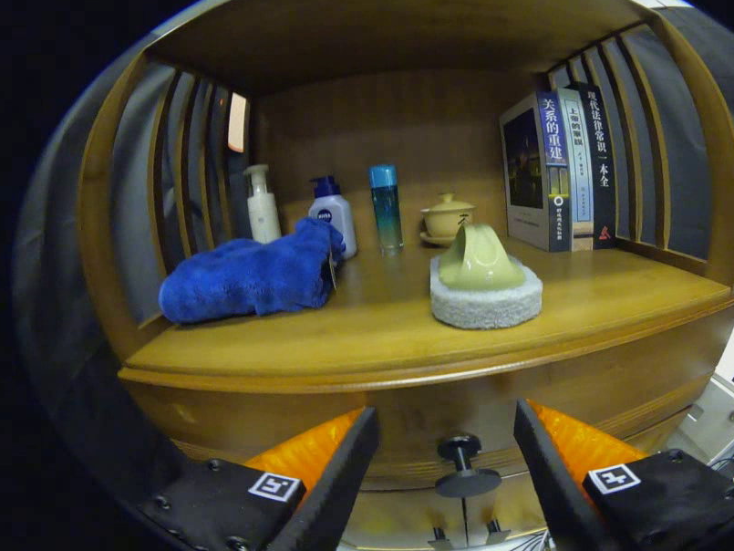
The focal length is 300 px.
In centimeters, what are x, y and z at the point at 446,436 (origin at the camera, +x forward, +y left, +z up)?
(14.1, -3.9, -10.4)

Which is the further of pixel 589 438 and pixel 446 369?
pixel 446 369

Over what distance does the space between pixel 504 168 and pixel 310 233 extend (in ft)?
1.172

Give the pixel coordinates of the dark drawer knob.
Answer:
(463, 465)

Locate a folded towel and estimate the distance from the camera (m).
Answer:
(247,280), 0.234 m

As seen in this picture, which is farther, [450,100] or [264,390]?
[450,100]

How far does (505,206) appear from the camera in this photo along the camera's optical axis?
18.42 inches

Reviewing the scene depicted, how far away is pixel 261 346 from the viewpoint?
19.9 cm

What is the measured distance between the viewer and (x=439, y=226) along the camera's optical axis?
41.5cm

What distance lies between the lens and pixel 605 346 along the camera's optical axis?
0.398 feet

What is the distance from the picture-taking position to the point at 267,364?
174 mm

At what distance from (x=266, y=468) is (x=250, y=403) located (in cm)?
7.9

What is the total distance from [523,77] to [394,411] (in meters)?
0.632

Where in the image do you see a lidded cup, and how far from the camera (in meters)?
(449, 217), 0.401 meters

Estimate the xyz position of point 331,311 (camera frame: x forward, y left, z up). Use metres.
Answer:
(0.243, 0.030, -0.033)

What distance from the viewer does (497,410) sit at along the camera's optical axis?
0.441 feet

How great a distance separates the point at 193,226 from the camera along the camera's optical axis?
330 mm

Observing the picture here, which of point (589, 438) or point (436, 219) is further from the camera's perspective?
point (436, 219)

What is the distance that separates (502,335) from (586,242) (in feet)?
0.862

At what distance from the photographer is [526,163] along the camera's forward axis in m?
0.350

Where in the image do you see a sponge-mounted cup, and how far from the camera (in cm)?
[483,281], 17.0 cm
